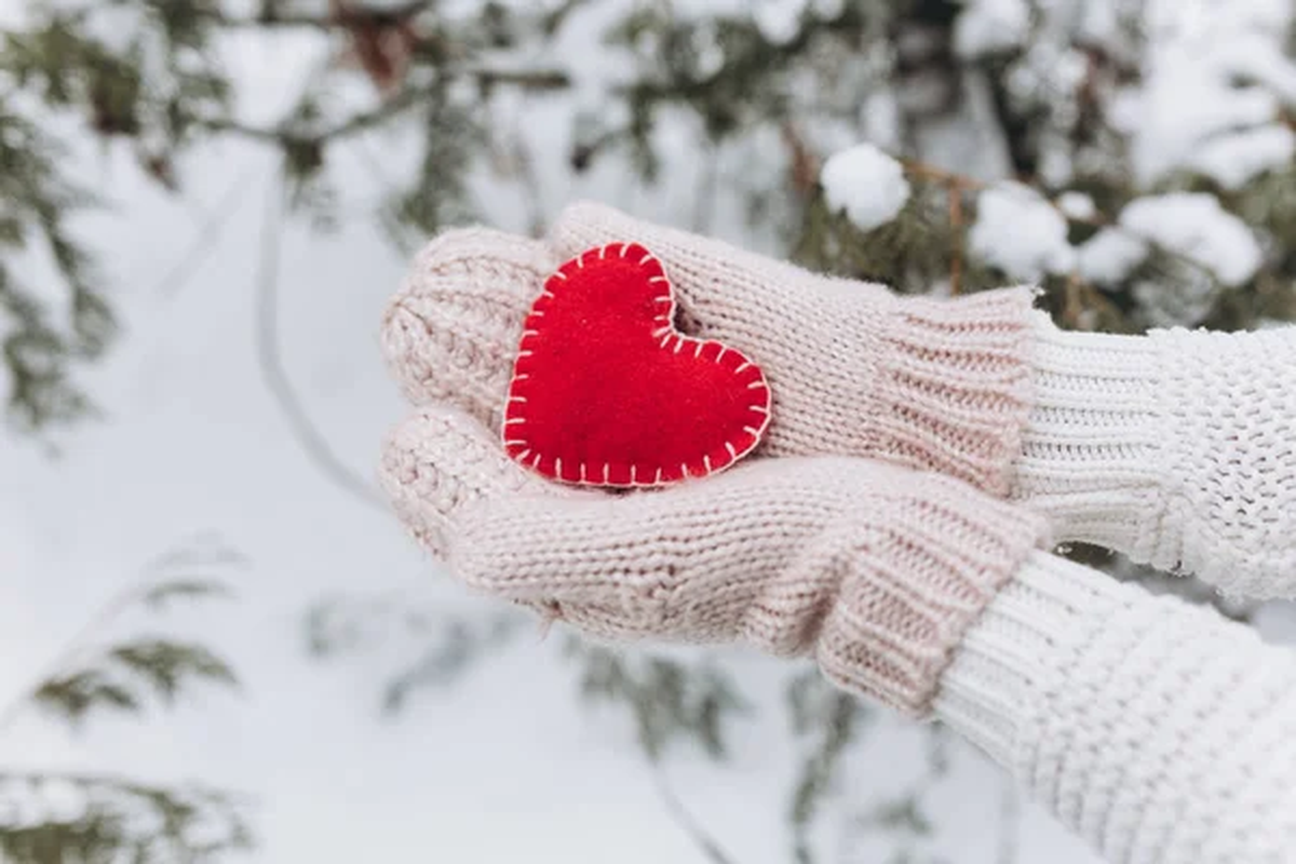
Any idea how wide the red felt heart seen at (625, 381) is? Measure in cm. Round it.
=> 10 centimetres
Can you estimate how long the ribbed knit cuff seen at (1094, 439) is? Measure in cm. Round it.
=> 8 centimetres
What depth does the camera see the red felt heart seen at (625, 381) at? Measure in cm. Round it.
=> 59 centimetres
Measure longest side of the mitten cuff seen at (921, 588). Measure in cm. Round it.
=> 8 centimetres
